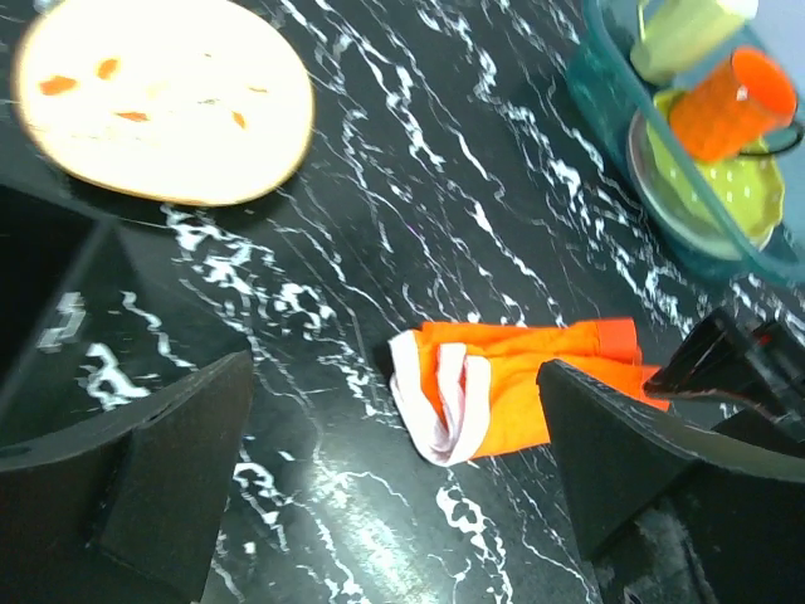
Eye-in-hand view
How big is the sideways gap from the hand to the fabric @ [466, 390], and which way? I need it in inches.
right 1.8 in
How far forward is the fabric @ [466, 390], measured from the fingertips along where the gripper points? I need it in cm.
approx. 9.8 cm
